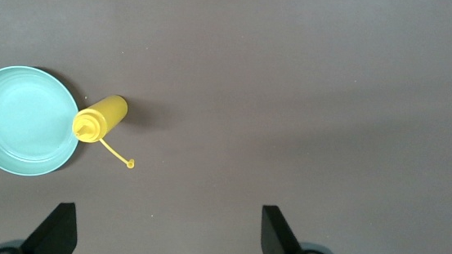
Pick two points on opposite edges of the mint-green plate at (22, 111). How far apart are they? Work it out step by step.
Real span ≈ 19.7 cm
Edge pixels: (22, 66), (22, 175)
Span in the image = 175 − 66 = 109 px
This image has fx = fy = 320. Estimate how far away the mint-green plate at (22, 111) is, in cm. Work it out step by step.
Distance from the camera = focal length × real span / span in the image = 320 × 19.7 / 109 = 57.8 cm
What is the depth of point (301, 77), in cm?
55.2
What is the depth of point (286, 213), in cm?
59.6
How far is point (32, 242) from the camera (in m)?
0.115
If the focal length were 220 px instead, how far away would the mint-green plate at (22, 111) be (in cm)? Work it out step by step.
Distance from the camera = focal length × real span / span in the image = 220 × 19.7 / 109 = 39.8 cm
